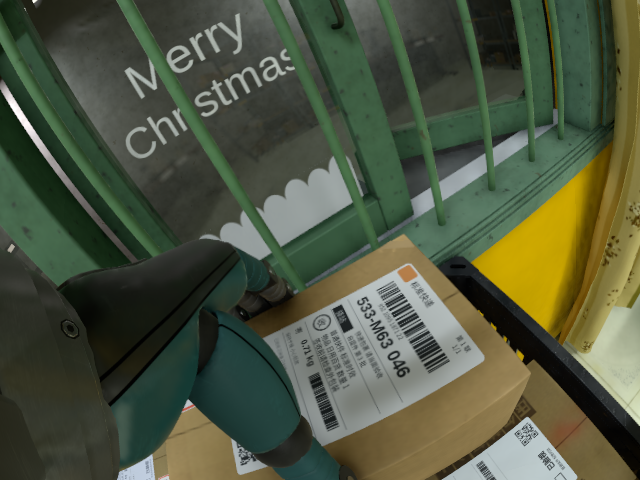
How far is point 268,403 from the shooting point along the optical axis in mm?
84

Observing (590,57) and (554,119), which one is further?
(554,119)

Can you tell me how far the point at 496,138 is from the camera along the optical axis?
633 mm

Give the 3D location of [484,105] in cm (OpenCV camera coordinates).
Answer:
(23.3, -19.0, 39.5)

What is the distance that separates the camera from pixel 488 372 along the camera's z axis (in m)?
0.12

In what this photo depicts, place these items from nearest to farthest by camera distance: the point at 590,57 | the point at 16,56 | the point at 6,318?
the point at 6,318 → the point at 16,56 → the point at 590,57

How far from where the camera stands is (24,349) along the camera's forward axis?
0.03m

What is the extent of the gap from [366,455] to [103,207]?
370 mm

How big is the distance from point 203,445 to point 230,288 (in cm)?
10.4

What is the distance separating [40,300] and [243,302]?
0.16 metres

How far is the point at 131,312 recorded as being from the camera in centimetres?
6.0

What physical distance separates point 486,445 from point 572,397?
186 mm

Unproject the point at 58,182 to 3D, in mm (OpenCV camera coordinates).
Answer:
(-287, -63, 274)

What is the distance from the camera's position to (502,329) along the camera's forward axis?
393mm

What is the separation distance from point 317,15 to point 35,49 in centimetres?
31.9

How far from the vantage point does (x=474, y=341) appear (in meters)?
0.14

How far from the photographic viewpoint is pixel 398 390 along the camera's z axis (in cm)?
13.5

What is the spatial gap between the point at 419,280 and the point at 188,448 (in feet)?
0.53

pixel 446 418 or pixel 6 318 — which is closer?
pixel 6 318

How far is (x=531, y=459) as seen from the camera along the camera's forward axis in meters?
0.17

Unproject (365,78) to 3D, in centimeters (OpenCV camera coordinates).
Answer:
(5.8, -20.5, 37.8)

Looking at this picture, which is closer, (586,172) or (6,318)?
(6,318)

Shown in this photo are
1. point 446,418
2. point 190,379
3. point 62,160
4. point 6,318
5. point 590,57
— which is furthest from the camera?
point 590,57
